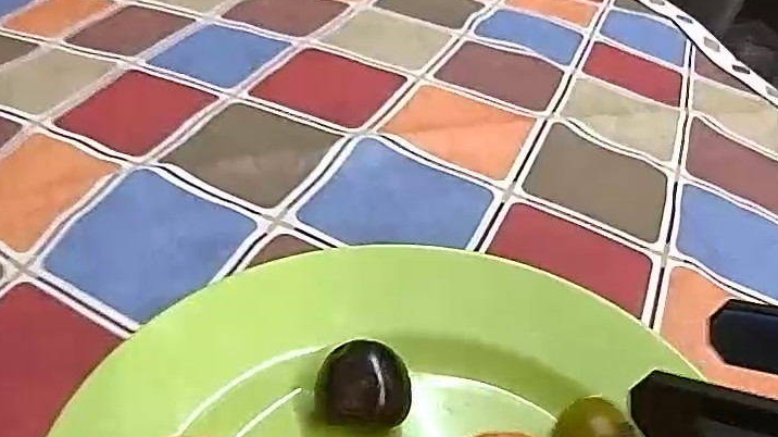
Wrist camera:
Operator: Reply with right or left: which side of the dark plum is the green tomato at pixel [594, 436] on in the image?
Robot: right
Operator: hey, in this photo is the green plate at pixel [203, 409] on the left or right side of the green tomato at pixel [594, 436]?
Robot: left
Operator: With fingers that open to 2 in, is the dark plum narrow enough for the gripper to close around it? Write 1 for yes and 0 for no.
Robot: 1
